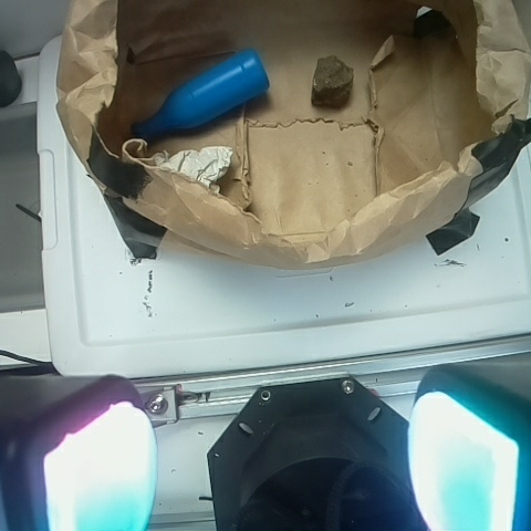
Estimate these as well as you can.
the bottle distance to camera	26.5 cm.
the rock observed depth	27.4 cm.
the rock width	3.1 cm.
width of the bottle	3.3 cm.
